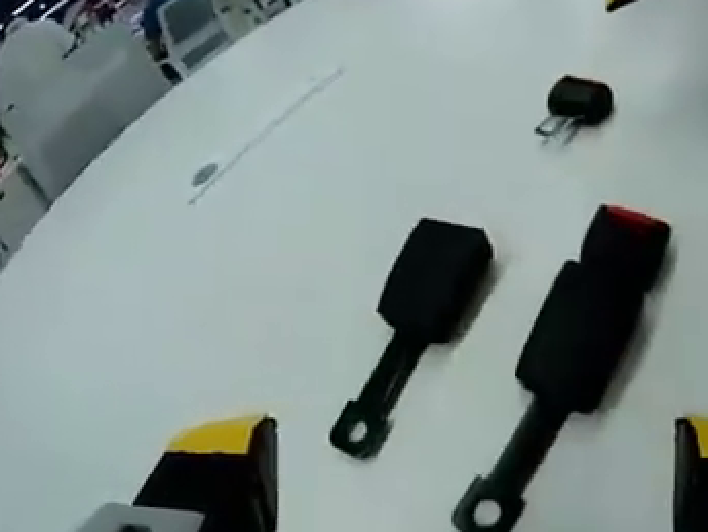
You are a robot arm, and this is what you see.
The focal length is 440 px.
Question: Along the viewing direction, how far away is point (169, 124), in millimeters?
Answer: About 755 mm from the camera.

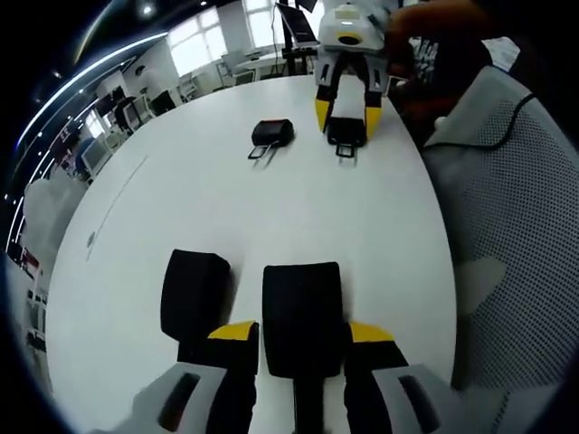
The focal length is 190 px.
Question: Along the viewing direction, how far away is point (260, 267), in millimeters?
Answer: About 154 mm from the camera.

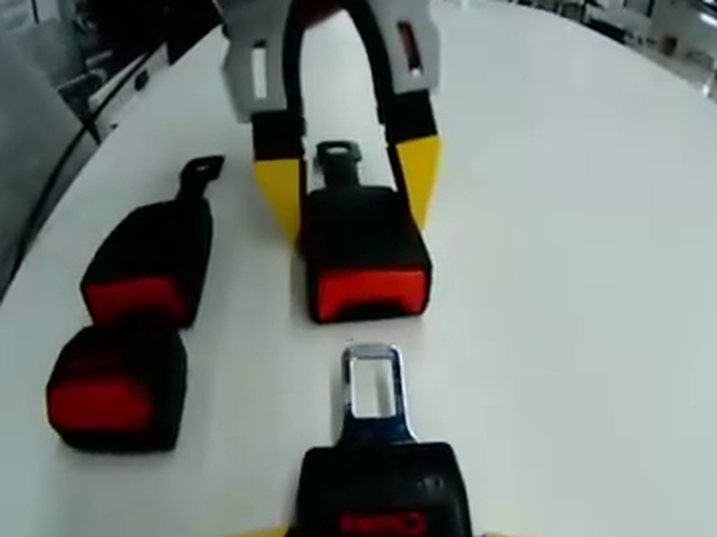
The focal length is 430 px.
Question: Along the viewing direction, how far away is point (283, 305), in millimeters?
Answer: About 187 mm from the camera.

